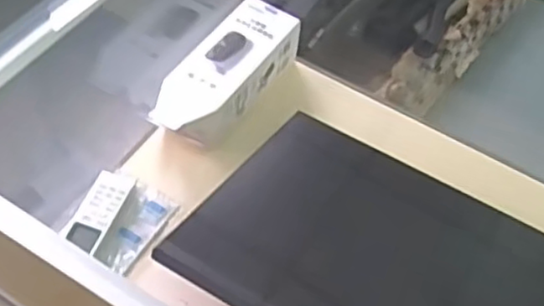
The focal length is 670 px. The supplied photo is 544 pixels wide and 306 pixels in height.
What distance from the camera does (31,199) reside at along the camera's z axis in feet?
2.50

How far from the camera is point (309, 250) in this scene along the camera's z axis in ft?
8.30

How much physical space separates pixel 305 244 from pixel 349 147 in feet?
1.34

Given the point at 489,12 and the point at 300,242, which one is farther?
the point at 300,242

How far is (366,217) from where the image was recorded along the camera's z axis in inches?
98.74

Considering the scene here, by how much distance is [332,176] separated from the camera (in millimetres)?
2493

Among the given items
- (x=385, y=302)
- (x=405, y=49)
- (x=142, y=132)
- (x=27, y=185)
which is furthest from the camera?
(x=385, y=302)

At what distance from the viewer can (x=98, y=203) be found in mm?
776

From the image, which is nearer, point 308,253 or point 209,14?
point 209,14

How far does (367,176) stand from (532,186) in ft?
5.12

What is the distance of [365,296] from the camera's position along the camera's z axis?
249.3 centimetres

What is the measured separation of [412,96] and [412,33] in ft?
0.56

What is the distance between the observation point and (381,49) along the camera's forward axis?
169.6 centimetres

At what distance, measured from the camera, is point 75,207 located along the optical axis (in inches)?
30.53

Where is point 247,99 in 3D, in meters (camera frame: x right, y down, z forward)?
(-0.031, -0.069, 0.860)

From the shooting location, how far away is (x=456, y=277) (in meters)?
2.47

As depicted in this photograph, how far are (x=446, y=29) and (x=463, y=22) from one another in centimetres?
5.2

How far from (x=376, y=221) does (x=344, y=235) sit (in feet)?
0.44

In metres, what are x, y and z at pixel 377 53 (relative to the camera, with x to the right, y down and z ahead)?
(0.270, -0.255, 1.693)

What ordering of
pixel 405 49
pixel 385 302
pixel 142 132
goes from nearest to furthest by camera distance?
pixel 142 132, pixel 405 49, pixel 385 302

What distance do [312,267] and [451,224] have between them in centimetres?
54.5

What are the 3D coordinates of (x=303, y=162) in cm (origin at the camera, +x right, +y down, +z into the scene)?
(11.6, 3.4, 248.6)

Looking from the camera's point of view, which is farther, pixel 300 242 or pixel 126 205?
pixel 300 242
